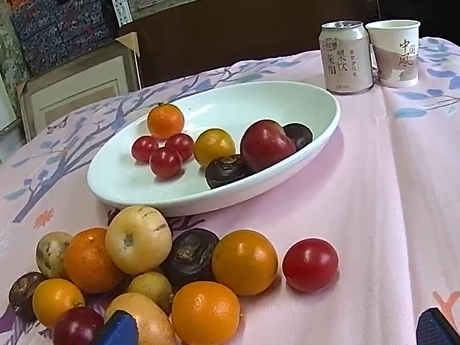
Operator: Suppose the cherry tomato at [312, 262] and the paper cup trade spots. Would the cherry tomato at [312, 262] then be the one farther right in the image?
(1) yes
(2) no
Robot: 1
Operator: To drag the paper cup away from the centre of the photo, which way should it be pulled, left or right?
(1) left
(2) right
Robot: 2
Operator: Would moving the gripper leftward in the image take it from the red tomato at [145, 144] toward the cherry tomato at [312, 262]?
(1) no
(2) yes
Robot: 1
Operator: Swinging the camera to the left, is the red tomato at [145, 144] lost from view earlier or later than the middle of the current shot?
(1) later
(2) earlier
Robot: 1
Operator: Would a person facing the camera need to reach to their left to get the white oval plate at [120, 182]?
(1) yes
(2) no
Robot: 2
Operator: Suppose a robot must pull the white oval plate at [120, 182], not push it, so it lines up with the image centre. Which side of the white oval plate at [120, 182] should the gripper hold, left or right?
(1) right
(2) left
Robot: 1
